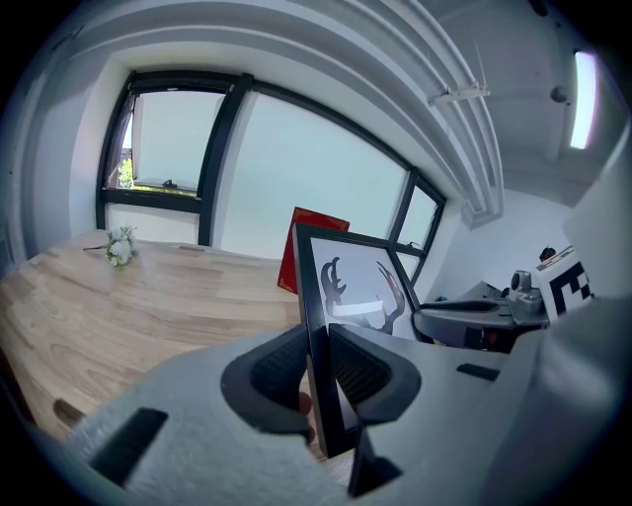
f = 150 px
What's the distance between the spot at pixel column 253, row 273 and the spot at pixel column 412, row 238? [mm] 1874 mm.
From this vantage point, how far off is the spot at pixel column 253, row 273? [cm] 52.6 cm.
